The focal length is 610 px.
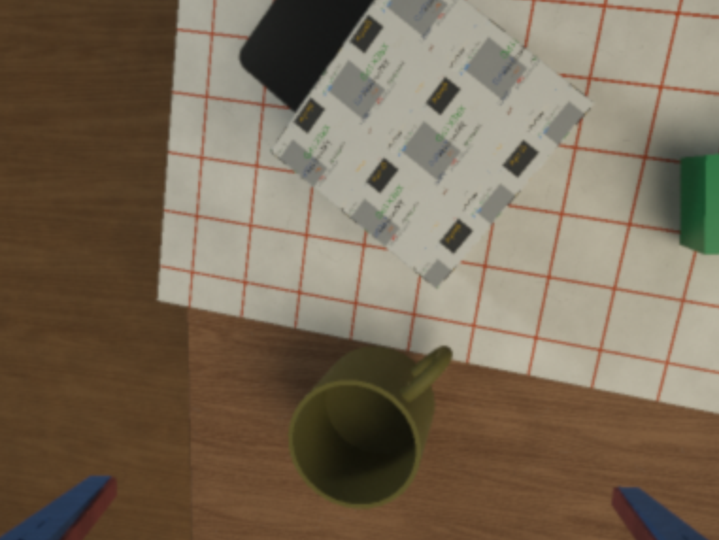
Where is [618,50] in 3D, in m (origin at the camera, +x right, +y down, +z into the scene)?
(0.164, -0.139, 0.385)

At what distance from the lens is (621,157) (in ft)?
1.290

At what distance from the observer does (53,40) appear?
139.7cm

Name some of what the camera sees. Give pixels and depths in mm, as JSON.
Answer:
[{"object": "phone", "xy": [319, 14], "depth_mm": 416}, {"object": "box", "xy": [429, 123], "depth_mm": 329}, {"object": "mug", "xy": [365, 427], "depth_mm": 458}]

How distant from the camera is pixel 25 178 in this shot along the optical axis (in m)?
1.467

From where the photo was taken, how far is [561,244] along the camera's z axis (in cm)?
41.0

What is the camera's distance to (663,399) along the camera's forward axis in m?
0.409

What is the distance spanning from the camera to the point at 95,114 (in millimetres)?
1401

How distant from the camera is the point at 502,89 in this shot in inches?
12.53

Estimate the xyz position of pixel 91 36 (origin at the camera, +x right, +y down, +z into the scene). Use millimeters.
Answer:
(-585, -511, 1374)

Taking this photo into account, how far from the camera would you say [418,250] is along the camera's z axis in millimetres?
341

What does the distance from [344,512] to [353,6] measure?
373 mm
